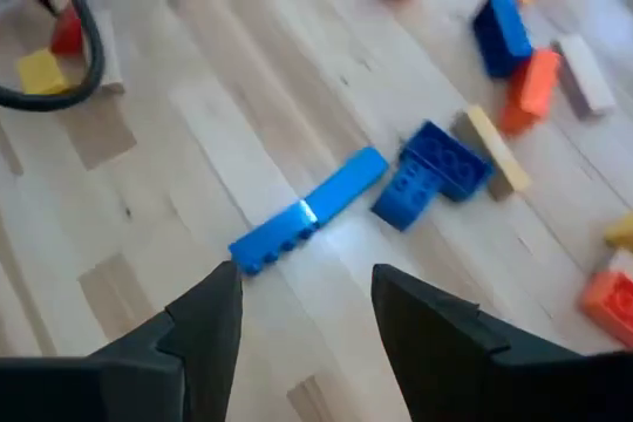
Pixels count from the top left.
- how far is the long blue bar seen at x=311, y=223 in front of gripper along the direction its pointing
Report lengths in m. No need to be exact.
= 0.17
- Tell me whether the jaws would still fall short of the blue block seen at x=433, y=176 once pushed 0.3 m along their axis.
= no
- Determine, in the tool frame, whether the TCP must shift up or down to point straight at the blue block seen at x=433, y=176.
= down
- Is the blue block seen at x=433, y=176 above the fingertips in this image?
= yes
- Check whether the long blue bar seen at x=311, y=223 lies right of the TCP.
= yes
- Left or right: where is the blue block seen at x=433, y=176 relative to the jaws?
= right
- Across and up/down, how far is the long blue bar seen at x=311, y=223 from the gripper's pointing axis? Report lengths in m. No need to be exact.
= 0.02 to the right, then 0.05 down
